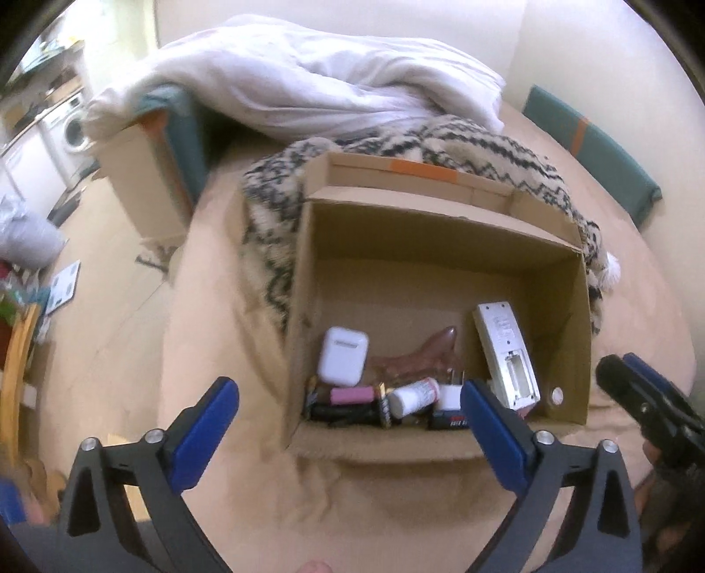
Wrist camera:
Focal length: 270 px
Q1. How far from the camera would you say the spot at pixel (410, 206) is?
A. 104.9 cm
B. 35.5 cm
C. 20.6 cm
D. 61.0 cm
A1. C

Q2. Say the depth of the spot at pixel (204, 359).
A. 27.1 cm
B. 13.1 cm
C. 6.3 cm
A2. A

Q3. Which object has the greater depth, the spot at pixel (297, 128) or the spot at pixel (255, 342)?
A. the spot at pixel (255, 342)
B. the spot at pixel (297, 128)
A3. B

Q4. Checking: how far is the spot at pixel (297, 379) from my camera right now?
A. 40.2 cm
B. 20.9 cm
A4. B

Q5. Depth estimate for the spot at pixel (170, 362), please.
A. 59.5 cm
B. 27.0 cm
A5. B

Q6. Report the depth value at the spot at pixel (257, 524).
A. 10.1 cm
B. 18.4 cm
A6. B

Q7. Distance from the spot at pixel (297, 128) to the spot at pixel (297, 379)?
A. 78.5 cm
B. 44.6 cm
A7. B

